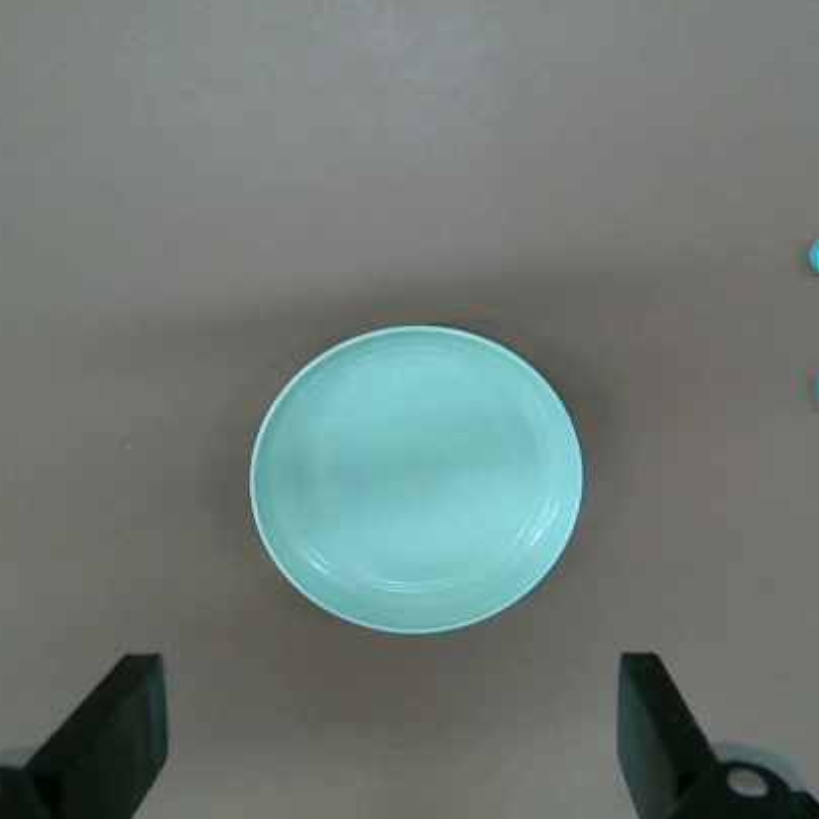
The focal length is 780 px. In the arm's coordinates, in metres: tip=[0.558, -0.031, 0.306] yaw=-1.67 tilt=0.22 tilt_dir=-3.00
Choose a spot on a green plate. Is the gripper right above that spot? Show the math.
Green plate: pixel (417, 477)
Where the gripper would land: (396, 336)
Offset right in the picture ≈ 0.009 m
Offset up in the picture ≈ -0.094 m
Picture right, in the arm's axes = (cos(yaw), sin(yaw)) = (cos(-1.67), sin(-1.67)) = (-0.099, -0.995)
Picture up, in the arm's axes = (-sin(yaw), cos(yaw)) = (0.995, -0.099)
Move = offset right * picture right + offset up * picture up = 0.009 * (-0.099, -0.995) + (-0.094) * (0.995, -0.099) = (-0.094, 0.000) m
Goal = tip + move = (0.558, -0.031) + (-0.094, 0.000) = (0.464, -0.031) m
Distance to move = sqrt((-0.094)^2 + 0.000^2) = 0.094 m
Lined up (within 0.02 m)? 0.094 >= 0.02, so no
